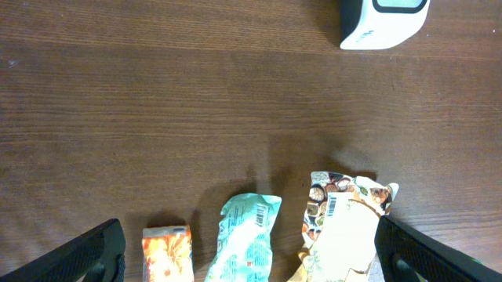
How far would my fingertips travel in a straight line to get to the white barcode label located at 262,208 in cm? Format: JSON -> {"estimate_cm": 20.0}
Check whether the pale teal packet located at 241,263 lies right of the TCP. Format: JSON -> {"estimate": false}
How far forward, along the gripper's axis, is the pale teal packet from the tips of the jaws in cm? Format: JSON -> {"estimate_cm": 12.6}
